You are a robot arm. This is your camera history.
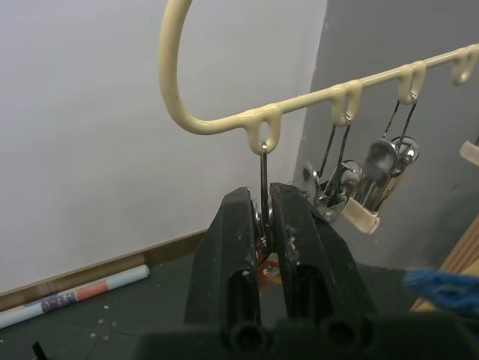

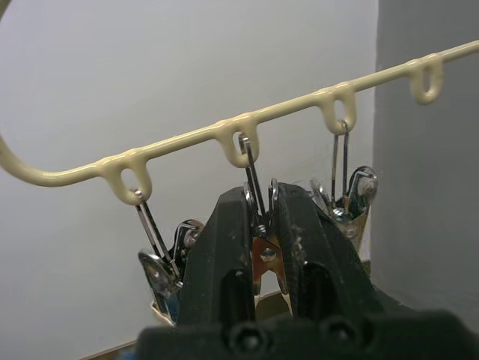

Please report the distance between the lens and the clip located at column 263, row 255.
Roughly 104 mm
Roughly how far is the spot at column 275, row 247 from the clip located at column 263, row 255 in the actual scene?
Roughly 5 mm
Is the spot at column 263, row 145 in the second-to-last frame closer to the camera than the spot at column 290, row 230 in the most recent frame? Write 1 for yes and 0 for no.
0
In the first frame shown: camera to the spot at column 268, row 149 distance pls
Roughly 120 mm
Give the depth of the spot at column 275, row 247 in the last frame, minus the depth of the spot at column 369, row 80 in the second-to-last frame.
-44 mm
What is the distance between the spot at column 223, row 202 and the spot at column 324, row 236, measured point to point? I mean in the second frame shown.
Roughly 32 mm
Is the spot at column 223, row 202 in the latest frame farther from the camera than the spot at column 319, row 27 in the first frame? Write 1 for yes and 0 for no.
0
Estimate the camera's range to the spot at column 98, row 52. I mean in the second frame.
Roughly 558 mm
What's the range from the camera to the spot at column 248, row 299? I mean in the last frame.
Roughly 65 mm
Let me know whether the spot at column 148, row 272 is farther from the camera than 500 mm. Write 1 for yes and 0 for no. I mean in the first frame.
1
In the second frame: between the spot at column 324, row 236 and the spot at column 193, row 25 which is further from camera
The spot at column 193, row 25
